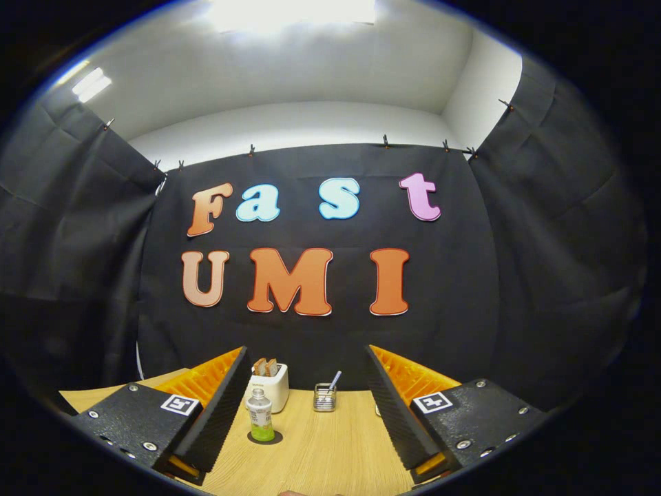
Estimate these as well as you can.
### What is the depth value of the white toaster at x=273, y=386 in m?
around 0.513 m

### distance from the white toaster at x=273, y=386 to the black cloth wall at x=482, y=289 in m?
around 0.900 m

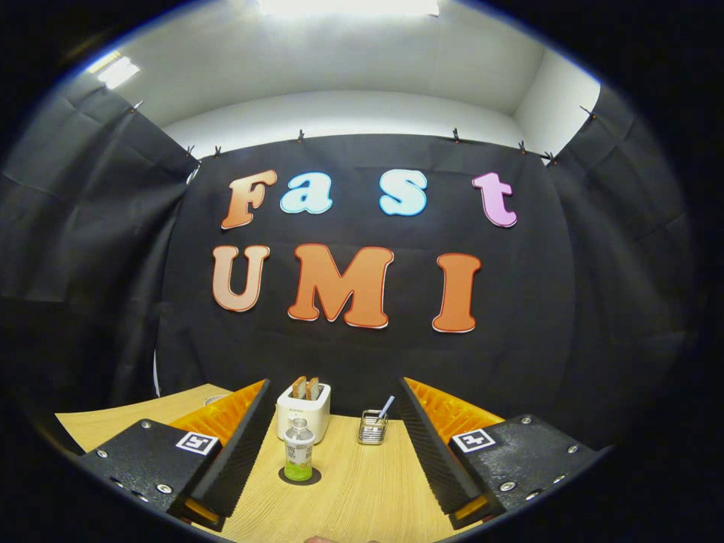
### What is the depth value of the white toaster at x=303, y=411 in m?
around 0.483 m

### distance from the white toaster at x=303, y=411 to point x=388, y=265 in m?
around 0.551 m

